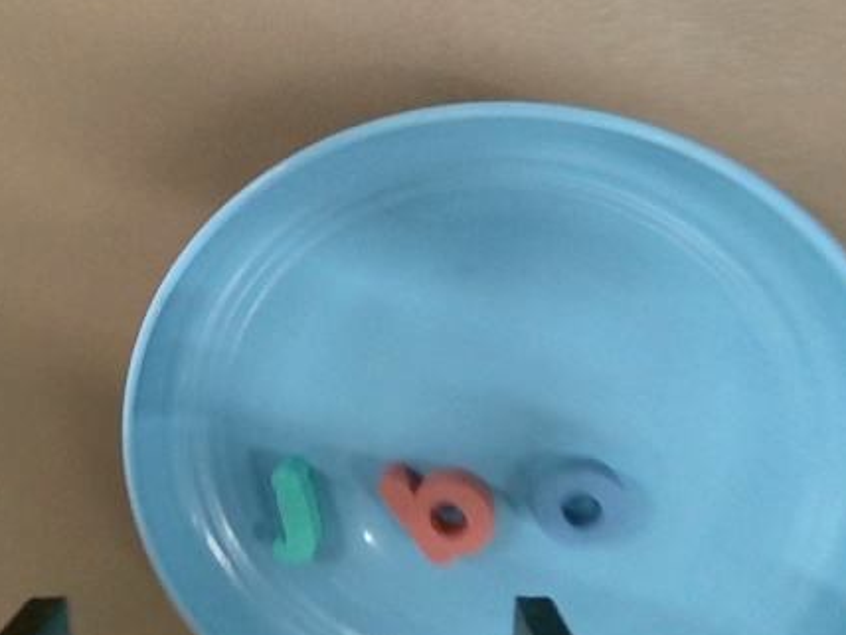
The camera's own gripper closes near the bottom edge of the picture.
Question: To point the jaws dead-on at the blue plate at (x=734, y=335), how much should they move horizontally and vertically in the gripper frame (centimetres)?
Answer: Right: 10.7 centimetres, then up: 5.7 centimetres

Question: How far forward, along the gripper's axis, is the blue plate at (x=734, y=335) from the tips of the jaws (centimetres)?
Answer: About 2.8 centimetres

